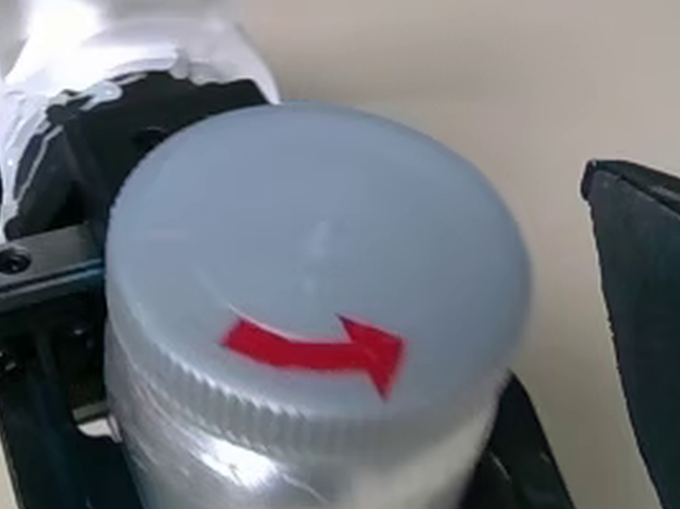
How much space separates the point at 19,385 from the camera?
0.470ft

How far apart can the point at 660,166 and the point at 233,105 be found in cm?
25.0

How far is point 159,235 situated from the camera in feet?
0.385

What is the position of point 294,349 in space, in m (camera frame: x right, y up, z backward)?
(-0.005, -0.010, -0.109)

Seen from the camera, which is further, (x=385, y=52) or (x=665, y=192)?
(x=385, y=52)

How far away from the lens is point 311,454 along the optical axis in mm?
109

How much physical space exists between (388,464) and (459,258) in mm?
25

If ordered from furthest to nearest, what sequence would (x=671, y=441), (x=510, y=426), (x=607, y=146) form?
(x=607, y=146) → (x=510, y=426) → (x=671, y=441)

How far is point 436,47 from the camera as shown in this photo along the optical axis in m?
0.448

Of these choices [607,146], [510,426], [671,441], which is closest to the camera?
[671,441]

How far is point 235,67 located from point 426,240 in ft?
0.303

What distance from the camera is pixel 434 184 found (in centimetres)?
12.6

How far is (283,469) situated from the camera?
0.363ft

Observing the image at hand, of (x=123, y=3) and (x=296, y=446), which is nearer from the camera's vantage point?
(x=296, y=446)

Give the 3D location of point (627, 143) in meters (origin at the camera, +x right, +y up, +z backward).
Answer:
(0.109, 0.044, -0.399)

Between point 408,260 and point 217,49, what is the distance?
0.096m

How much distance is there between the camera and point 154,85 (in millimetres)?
185

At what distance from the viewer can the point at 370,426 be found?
10.7 cm

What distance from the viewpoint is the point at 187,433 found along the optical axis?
0.369 ft

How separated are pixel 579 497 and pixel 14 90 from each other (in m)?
0.194

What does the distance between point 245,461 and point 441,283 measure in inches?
1.16

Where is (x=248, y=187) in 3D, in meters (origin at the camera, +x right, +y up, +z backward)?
(-0.012, 0.008, -0.123)

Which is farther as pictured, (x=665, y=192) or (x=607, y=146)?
(x=607, y=146)
